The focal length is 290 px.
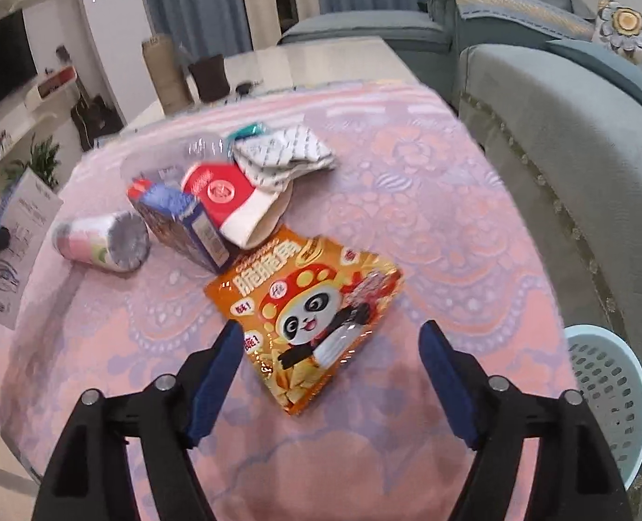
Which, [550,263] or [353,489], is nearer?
[353,489]

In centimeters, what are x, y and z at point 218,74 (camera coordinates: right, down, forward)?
(-20.5, -36.0, 44.6)

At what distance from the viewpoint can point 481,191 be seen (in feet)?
0.653

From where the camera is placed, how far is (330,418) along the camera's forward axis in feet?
0.402

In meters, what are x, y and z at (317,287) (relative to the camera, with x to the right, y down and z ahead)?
(-0.002, 0.015, 0.155)

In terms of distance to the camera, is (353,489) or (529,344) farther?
(529,344)

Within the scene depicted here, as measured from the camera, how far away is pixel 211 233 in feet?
0.552

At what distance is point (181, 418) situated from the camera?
0.063 meters

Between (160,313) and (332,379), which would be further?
(160,313)

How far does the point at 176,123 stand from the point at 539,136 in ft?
2.461

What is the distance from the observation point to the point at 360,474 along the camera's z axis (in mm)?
103

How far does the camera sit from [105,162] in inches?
15.83

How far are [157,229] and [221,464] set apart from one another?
0.171 metres

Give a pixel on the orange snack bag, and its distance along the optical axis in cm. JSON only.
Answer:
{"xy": [309, 319], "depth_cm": 14.5}

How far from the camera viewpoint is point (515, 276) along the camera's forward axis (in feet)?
0.491

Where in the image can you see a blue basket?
(613, 393)

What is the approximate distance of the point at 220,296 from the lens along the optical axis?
0.171 metres

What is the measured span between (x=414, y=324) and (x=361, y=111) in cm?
27.0

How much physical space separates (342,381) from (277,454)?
5.1 cm
